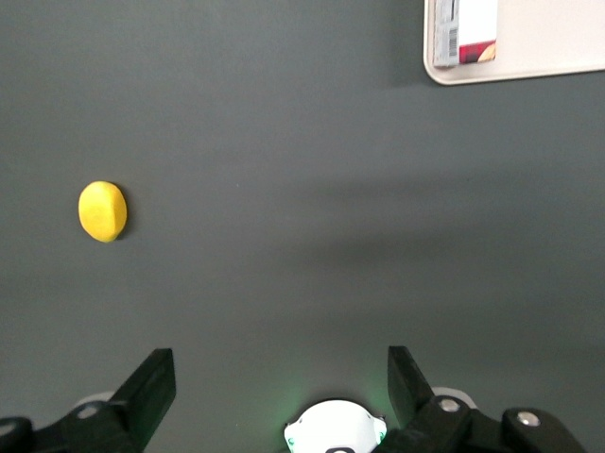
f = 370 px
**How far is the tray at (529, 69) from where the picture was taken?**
454 mm

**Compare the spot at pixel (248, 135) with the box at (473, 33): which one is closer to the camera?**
the box at (473, 33)

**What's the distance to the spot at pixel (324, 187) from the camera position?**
514 mm

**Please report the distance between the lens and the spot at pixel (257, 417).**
651 mm

